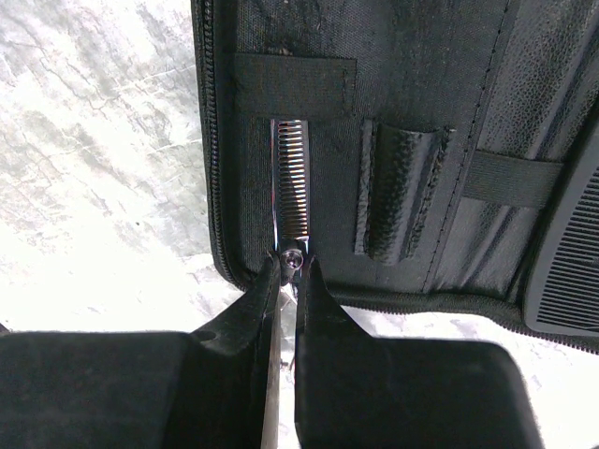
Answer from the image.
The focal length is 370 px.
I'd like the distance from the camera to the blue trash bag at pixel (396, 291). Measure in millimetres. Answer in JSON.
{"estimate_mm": null}
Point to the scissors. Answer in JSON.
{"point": [292, 177]}
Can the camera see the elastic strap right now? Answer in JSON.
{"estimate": true}
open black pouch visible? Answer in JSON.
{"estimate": true}
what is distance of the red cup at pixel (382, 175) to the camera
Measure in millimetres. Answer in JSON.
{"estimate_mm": null}
